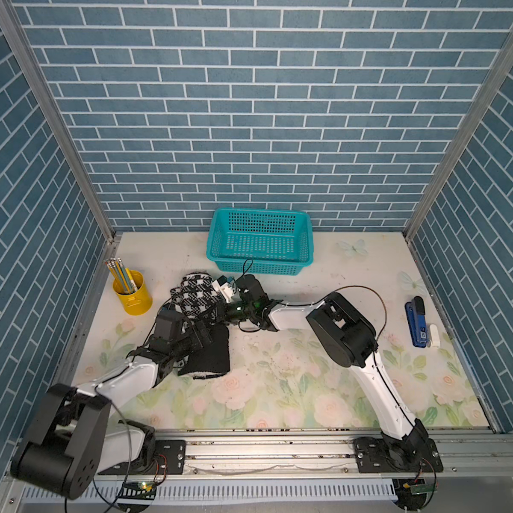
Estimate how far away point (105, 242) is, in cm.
126.4
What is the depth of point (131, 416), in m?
0.822
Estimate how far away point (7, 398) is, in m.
0.728
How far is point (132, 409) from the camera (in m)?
0.830
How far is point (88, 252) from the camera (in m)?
1.122
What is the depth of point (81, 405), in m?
0.467
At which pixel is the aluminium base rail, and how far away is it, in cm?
(210, 454), 76.5 cm
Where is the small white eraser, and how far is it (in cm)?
(434, 330), 93.7 cm
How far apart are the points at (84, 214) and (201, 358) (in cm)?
67.7
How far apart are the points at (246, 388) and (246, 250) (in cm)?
50.3
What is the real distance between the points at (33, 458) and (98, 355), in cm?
52.1
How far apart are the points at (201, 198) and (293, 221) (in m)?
0.352
